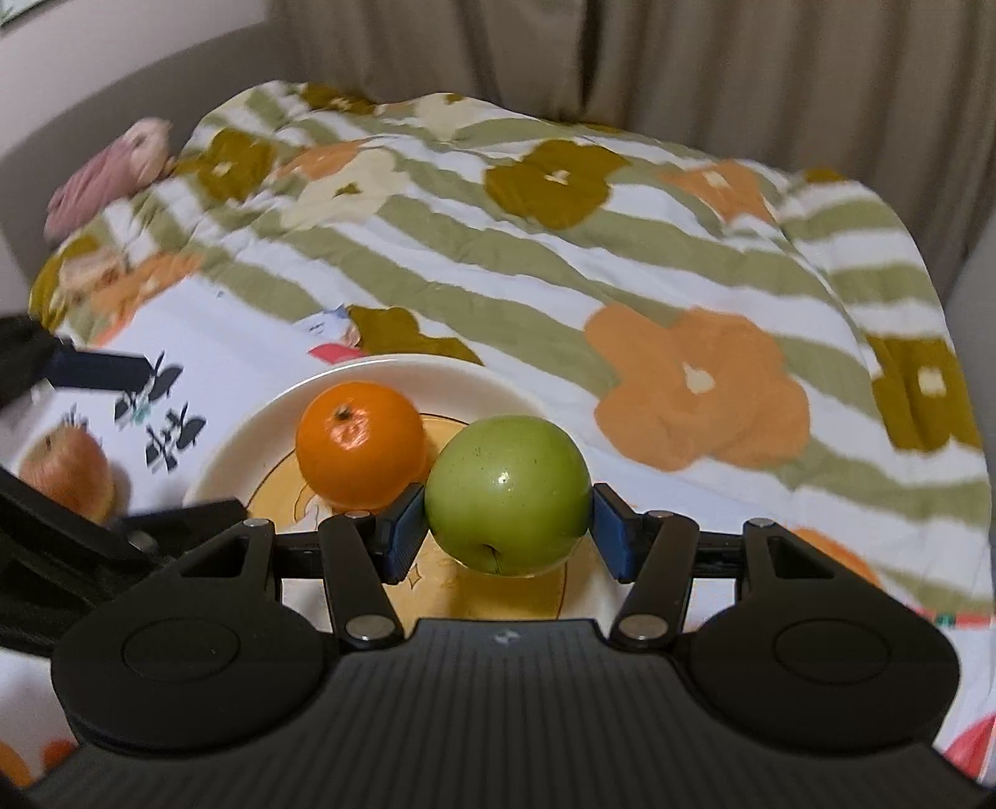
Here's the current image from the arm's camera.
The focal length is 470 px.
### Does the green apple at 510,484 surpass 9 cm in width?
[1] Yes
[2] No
2

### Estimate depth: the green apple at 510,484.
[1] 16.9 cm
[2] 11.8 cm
2

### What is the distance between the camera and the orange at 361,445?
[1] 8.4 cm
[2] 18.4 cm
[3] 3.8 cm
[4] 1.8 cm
2

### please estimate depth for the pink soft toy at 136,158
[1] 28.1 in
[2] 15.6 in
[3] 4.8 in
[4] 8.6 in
1

